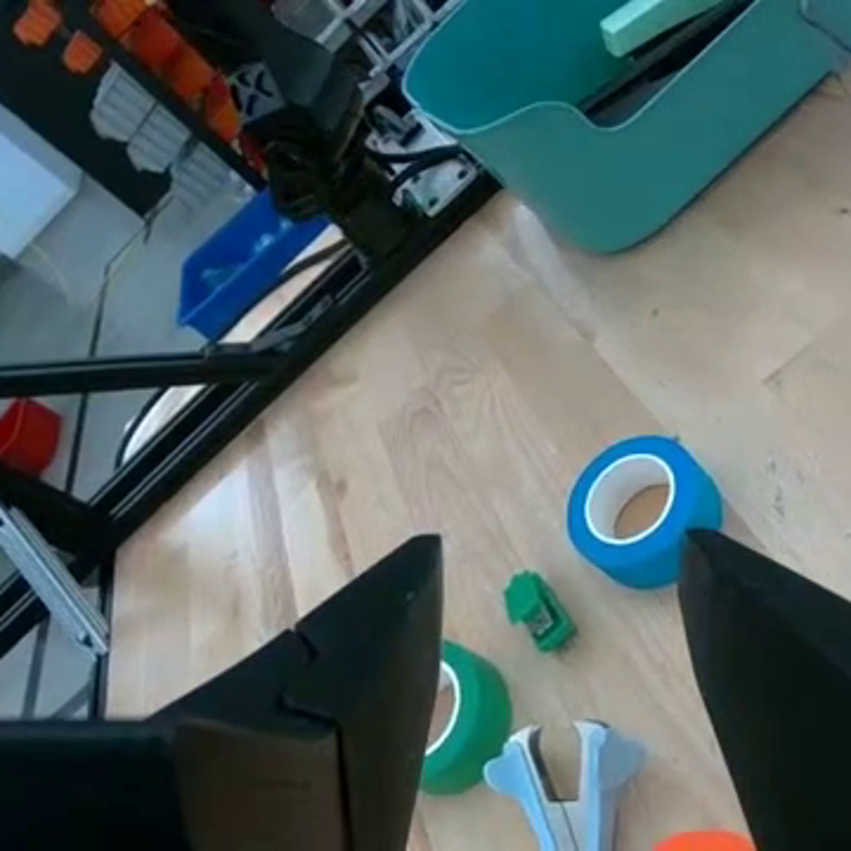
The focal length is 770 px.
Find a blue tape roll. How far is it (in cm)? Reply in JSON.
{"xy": [641, 462], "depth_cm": 33.6}
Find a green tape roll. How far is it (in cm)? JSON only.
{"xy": [469, 743], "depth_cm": 31.4}
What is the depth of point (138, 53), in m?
2.295
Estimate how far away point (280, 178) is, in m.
0.537
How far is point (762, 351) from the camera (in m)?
0.357
